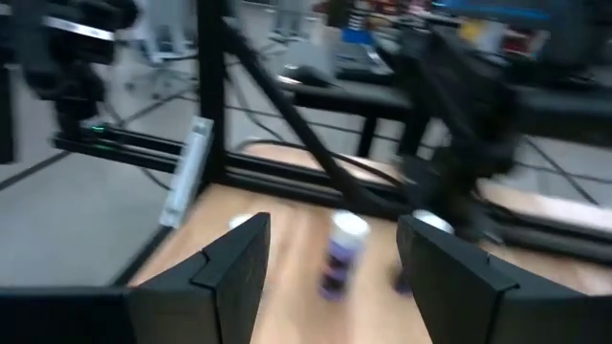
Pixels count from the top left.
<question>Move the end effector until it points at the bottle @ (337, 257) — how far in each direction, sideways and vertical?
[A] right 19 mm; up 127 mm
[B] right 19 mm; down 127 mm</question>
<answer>B</answer>
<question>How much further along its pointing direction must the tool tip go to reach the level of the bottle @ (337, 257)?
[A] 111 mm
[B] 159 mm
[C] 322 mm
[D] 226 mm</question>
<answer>B</answer>
